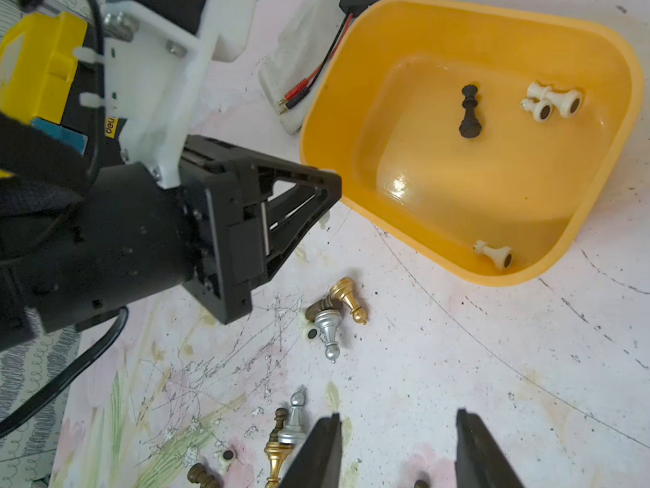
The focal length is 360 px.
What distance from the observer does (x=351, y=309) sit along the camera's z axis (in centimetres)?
33.5

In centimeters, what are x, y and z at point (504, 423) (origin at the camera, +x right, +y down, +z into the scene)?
(12.7, 11.8, 24.0)

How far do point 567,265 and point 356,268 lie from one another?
18.4cm

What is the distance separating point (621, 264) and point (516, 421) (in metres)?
0.123

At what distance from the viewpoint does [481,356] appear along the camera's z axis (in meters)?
0.258

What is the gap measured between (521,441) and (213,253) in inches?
8.98

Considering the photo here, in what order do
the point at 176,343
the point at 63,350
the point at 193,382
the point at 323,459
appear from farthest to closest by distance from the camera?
the point at 63,350
the point at 176,343
the point at 193,382
the point at 323,459

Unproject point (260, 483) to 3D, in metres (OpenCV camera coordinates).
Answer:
(-0.059, 0.219, 0.382)

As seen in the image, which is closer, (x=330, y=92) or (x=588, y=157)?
(x=588, y=157)

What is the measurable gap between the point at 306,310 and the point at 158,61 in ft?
0.809

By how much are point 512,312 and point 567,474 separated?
99 millimetres

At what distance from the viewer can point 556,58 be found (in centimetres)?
22.1

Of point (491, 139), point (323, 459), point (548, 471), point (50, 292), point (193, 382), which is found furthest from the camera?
point (193, 382)

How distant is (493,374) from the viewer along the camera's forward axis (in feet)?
0.822

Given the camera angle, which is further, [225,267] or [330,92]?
[330,92]

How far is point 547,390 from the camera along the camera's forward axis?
8.86 inches

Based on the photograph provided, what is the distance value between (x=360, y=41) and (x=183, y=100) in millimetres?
221

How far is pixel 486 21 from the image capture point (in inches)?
9.30

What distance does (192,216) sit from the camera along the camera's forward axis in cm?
17.1

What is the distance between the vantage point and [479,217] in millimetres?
273

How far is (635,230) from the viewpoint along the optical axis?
0.203 m

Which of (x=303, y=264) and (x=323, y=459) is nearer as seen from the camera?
(x=323, y=459)

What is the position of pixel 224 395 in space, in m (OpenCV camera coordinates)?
(-0.108, 0.157, 0.441)
